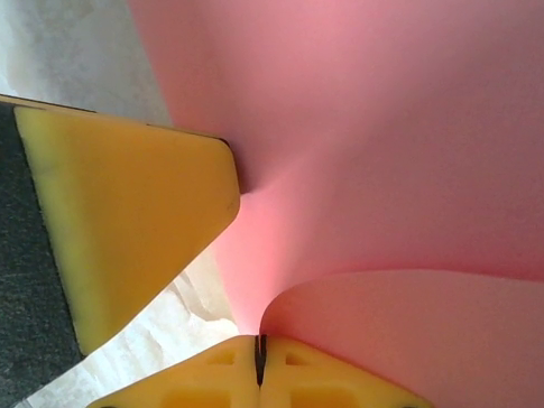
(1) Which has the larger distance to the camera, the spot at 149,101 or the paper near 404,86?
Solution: The spot at 149,101.
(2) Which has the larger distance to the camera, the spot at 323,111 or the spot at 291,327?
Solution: The spot at 291,327.
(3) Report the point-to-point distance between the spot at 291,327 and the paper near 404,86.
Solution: 56 millimeters.
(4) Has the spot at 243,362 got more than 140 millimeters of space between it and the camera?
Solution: Nope.
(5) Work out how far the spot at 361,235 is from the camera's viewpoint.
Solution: 73 millimeters.
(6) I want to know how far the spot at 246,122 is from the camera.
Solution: 83 millimeters.
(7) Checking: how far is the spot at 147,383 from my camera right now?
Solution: 71 millimeters.
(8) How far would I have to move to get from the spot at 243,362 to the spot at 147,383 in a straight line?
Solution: 17 millimeters.
